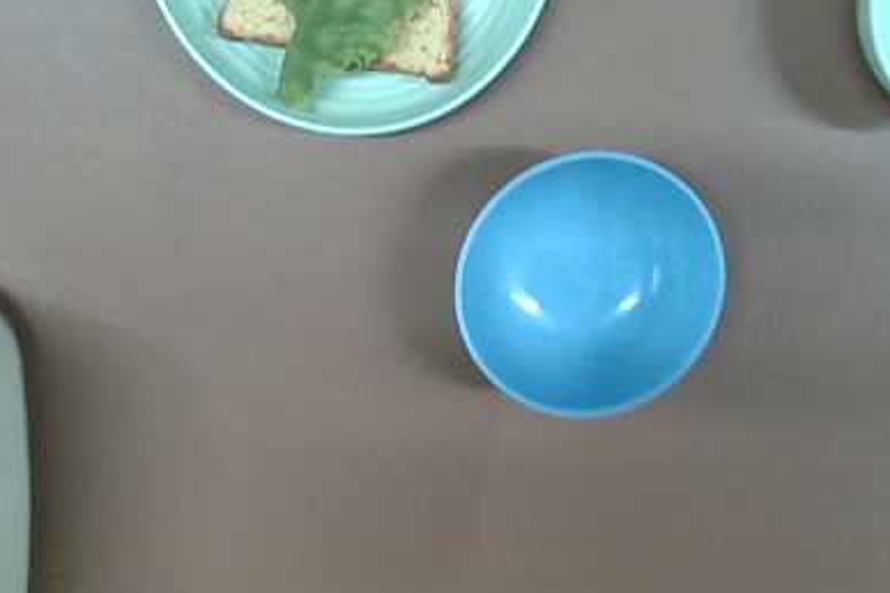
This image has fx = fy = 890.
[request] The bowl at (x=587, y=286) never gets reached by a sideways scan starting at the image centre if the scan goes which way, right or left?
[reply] Left
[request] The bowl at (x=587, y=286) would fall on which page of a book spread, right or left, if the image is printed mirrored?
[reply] Left
